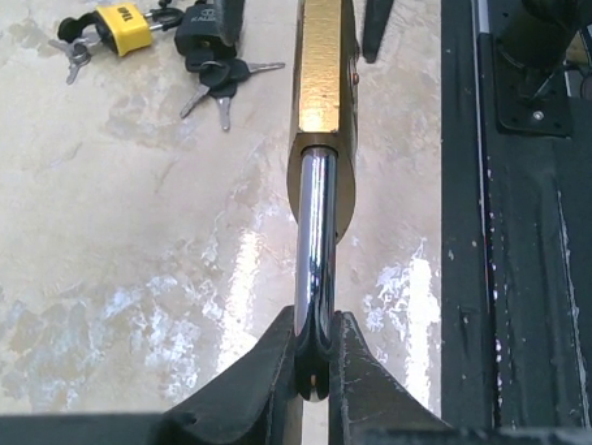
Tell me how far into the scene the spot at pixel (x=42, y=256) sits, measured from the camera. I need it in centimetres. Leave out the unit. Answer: 39.9
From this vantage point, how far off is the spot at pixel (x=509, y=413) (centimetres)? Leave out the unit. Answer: 33.9
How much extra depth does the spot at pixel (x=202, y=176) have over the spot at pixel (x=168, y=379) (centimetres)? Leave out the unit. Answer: 7.8
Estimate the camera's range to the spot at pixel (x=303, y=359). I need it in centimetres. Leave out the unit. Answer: 10.1
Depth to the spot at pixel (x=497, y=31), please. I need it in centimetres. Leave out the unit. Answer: 50.3
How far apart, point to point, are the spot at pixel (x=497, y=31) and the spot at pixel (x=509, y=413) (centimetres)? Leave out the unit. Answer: 37.2
